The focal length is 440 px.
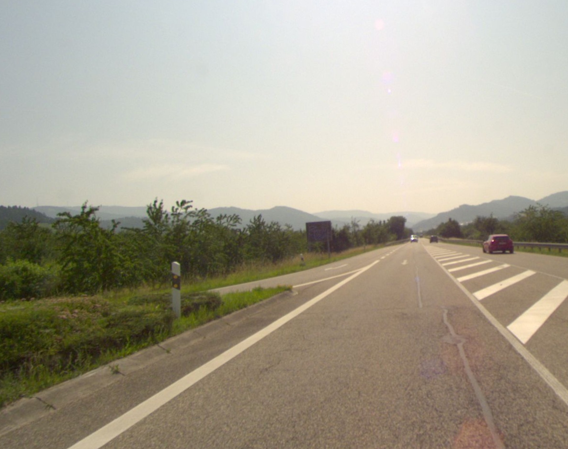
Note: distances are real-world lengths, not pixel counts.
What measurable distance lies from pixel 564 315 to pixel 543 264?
16.7 m

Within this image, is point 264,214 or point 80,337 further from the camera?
point 264,214

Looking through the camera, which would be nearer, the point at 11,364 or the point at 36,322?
the point at 11,364

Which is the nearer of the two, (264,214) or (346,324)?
(346,324)

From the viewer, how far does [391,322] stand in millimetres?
8291

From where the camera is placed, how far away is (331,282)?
17638 mm

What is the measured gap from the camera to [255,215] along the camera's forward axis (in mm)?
62436

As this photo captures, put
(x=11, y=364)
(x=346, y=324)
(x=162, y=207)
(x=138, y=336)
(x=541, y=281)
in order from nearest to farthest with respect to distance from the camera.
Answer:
(x=11, y=364) → (x=138, y=336) → (x=346, y=324) → (x=541, y=281) → (x=162, y=207)

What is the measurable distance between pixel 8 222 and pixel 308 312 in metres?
72.2

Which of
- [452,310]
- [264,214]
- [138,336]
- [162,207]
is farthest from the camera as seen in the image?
[264,214]

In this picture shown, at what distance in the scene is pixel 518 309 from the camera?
28.5 feet

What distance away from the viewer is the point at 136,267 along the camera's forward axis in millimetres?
23719

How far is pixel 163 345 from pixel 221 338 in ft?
4.31

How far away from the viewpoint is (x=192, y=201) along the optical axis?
33704 mm

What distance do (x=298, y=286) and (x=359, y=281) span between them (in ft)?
7.59

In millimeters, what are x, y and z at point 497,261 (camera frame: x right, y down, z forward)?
(13957, 2433, 26008)

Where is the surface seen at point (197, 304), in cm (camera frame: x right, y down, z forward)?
(-152, 157, 934)

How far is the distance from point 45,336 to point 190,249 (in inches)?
989

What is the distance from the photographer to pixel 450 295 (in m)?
11.8

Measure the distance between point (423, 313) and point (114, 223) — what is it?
20.5 meters

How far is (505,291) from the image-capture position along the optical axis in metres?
11.9

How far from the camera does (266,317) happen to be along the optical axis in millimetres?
10344

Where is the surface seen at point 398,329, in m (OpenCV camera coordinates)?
(2.08, 1.89, 7.58)
